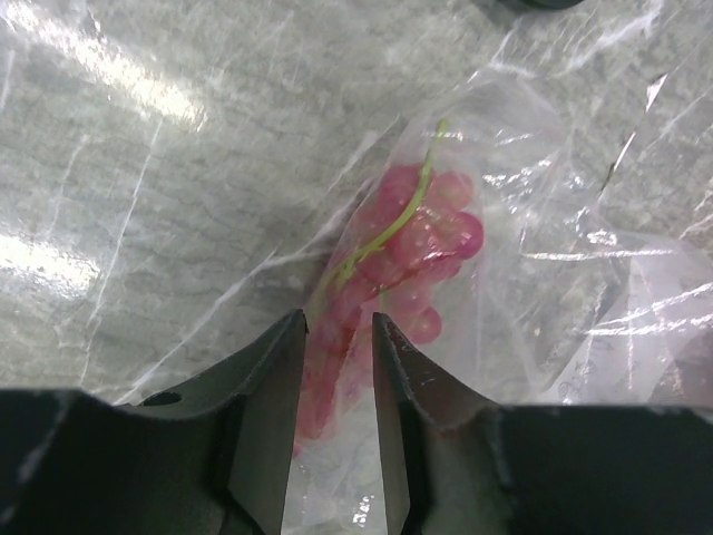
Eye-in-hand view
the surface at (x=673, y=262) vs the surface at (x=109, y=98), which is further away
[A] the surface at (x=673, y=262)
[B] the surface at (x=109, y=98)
A
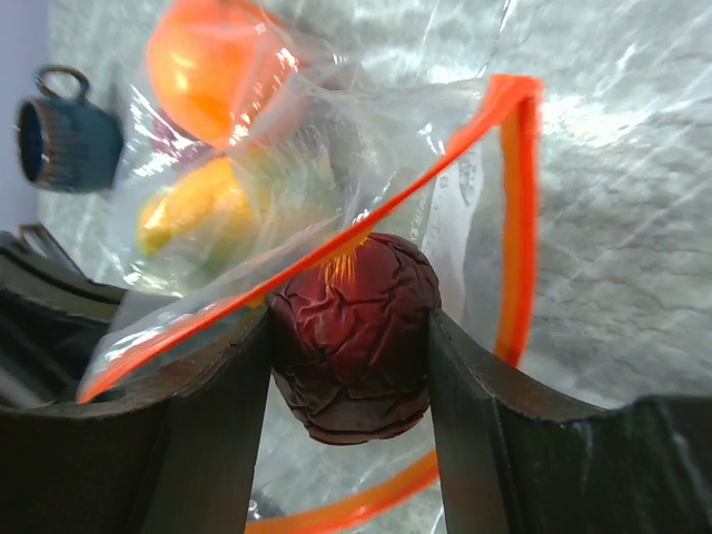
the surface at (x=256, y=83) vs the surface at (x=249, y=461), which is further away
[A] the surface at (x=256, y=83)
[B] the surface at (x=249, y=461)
A
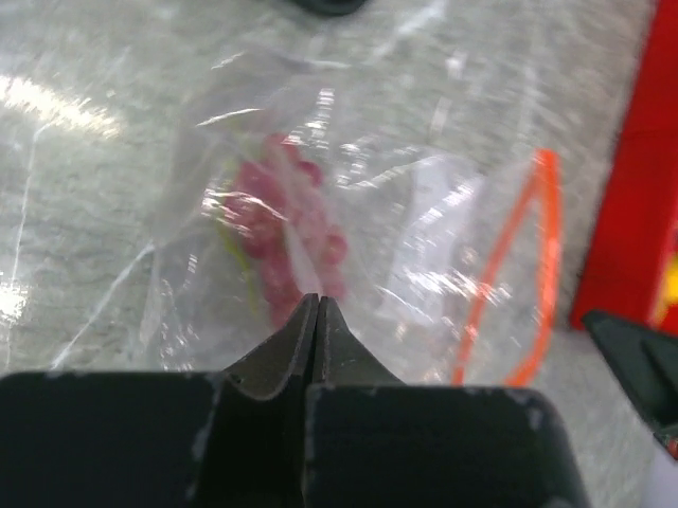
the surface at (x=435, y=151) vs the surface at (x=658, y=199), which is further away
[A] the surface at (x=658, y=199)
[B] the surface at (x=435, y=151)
A
